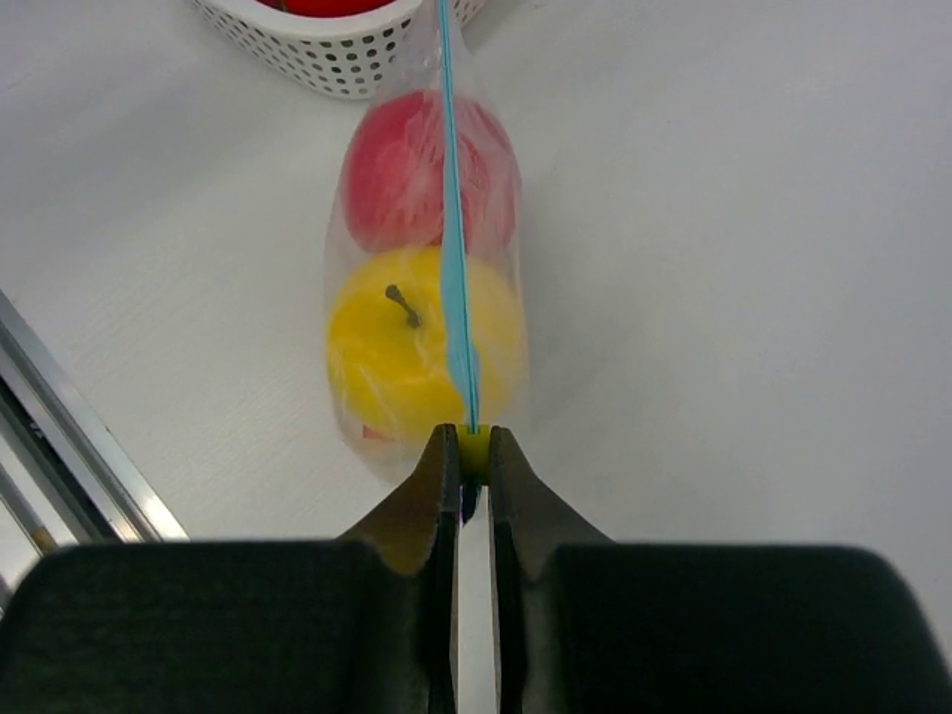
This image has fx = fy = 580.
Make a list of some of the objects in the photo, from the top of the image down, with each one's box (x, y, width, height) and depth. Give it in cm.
- white plastic basket: [190, 0, 298, 100], 33.2 cm
- red apple: [342, 91, 179, 165], 23.4 cm
- yellow apple: [326, 245, 202, 198], 20.5 cm

